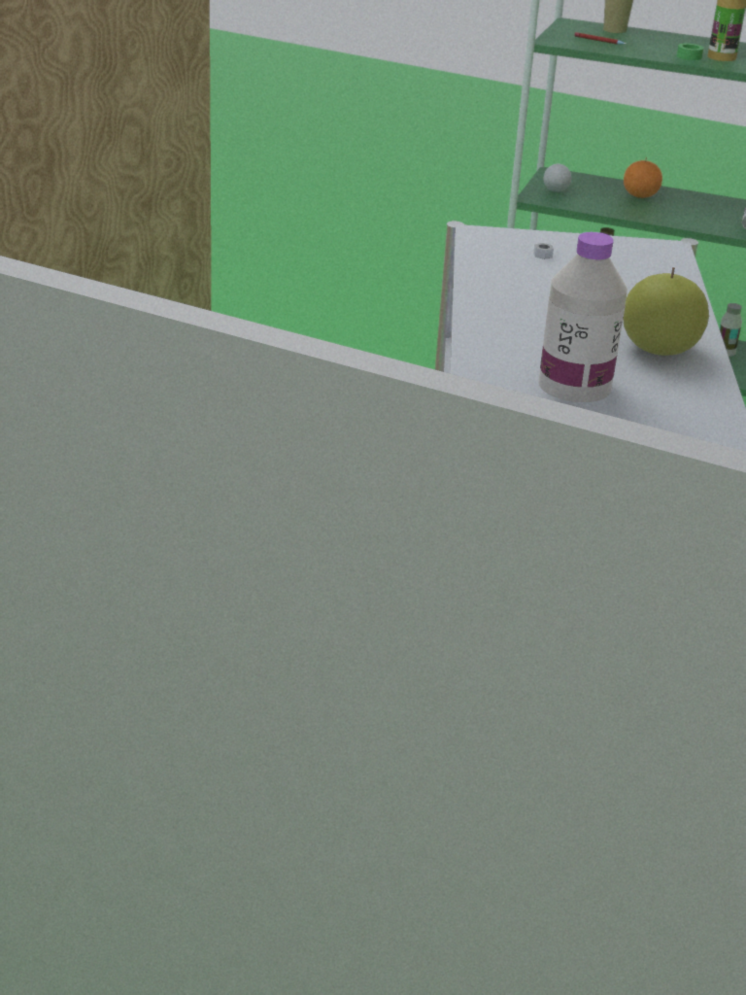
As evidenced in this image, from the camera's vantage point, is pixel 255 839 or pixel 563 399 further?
pixel 563 399

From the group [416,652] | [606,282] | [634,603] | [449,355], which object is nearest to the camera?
[634,603]

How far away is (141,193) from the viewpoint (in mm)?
1759

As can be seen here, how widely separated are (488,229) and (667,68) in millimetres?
1242

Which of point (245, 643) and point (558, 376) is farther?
point (558, 376)

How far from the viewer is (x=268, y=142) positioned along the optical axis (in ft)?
16.788

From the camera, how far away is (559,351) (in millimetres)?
1252

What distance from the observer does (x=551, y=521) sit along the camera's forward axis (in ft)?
2.388

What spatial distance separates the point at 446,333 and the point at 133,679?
0.850m

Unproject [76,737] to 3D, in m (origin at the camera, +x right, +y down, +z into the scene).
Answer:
(-0.202, 0.164, 0.980)

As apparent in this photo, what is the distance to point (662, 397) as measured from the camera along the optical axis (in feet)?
4.215

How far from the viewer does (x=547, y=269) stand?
152.2 cm

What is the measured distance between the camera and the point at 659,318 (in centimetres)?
131.3

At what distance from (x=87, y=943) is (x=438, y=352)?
845 millimetres

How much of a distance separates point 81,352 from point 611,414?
575 mm

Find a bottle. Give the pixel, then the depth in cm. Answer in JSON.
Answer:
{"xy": [584, 324], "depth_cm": 122.9}

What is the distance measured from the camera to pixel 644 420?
1.247 m

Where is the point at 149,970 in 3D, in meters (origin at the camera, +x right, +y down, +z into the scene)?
(-0.166, 0.351, 1.069)
